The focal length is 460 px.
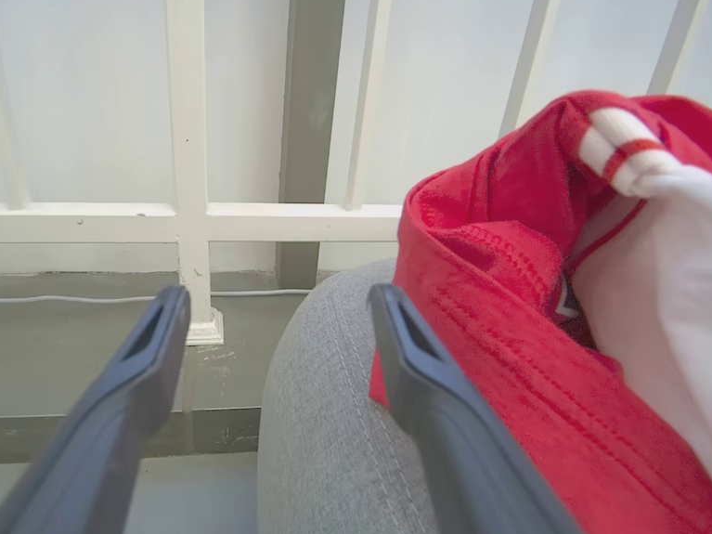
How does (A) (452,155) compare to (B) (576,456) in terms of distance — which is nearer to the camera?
(B) (576,456)

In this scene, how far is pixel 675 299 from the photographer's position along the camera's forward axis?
4.98 inches

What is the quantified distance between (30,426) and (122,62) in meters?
0.530

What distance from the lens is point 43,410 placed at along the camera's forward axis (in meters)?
0.444

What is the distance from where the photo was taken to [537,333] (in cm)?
13.6

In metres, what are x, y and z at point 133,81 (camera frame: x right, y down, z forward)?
(-0.343, -0.290, 0.650)

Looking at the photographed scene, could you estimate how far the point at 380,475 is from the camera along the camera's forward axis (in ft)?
0.596

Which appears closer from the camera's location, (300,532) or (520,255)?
(520,255)

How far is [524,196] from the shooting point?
0.155m

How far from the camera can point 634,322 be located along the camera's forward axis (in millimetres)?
140

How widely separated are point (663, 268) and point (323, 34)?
628 millimetres

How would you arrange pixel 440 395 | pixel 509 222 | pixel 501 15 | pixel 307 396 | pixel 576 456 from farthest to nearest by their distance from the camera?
pixel 501 15, pixel 307 396, pixel 509 222, pixel 576 456, pixel 440 395

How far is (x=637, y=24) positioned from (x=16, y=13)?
39.54 inches

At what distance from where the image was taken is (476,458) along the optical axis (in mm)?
72

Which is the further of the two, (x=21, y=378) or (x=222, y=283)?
(x=222, y=283)

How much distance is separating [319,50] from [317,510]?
621 millimetres

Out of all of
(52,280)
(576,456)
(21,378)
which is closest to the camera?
(576,456)

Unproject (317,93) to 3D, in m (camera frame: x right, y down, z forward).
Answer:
(-0.059, -0.260, 0.683)

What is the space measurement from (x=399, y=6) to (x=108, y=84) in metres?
0.471

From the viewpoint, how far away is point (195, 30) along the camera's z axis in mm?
435

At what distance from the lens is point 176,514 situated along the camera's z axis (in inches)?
17.73

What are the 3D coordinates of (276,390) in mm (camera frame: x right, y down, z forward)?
(-52, 82, 295)

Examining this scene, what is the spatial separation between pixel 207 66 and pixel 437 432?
745 mm
